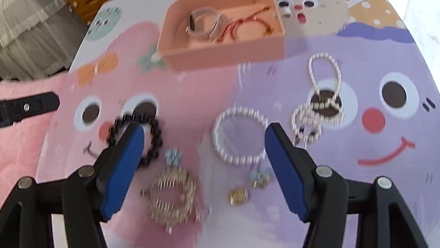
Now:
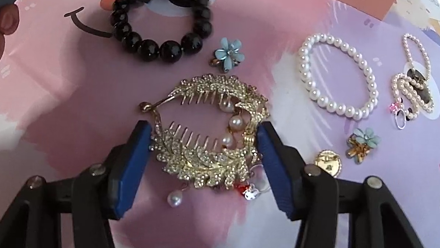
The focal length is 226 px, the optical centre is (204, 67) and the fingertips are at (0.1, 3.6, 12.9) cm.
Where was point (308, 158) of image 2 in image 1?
[227, 195]
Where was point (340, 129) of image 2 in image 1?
[247, 171]
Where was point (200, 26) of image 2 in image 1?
[154, 141]
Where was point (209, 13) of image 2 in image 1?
[156, 128]
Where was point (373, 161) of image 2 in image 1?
[274, 185]
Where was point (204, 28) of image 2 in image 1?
[155, 142]
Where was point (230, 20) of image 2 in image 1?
[170, 125]
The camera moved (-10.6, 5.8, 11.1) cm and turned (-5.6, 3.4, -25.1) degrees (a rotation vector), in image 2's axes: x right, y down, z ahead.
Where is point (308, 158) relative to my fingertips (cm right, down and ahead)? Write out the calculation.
Same point in image 1: (227, 195)
Lens distortion: too large to triangulate
Depth by eye ≈ 11.7 cm
Right of the camera ≈ 6.2 cm
Down from the camera ≈ 5.5 cm
From the fingertips = (right, down, depth) - fingertips = (6.2, 5.5, 11.7) - (0.1, 3.6, 12.9) = (6.1, 1.9, -1.2) cm
If I closed now, would that point be between the fingertips? no
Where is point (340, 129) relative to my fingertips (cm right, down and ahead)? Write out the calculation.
Same point in image 1: (247, 171)
Lens distortion: too large to triangulate
Depth by eye ≈ 12.7 cm
Right of the camera ≈ 9.1 cm
Down from the camera ≈ 4.2 cm
From the fingertips = (right, down, depth) - fingertips = (9.1, 4.2, 12.7) - (0.1, 3.6, 12.9) = (9.0, 0.6, -0.2) cm
If I closed now, would that point be between the fingertips? no
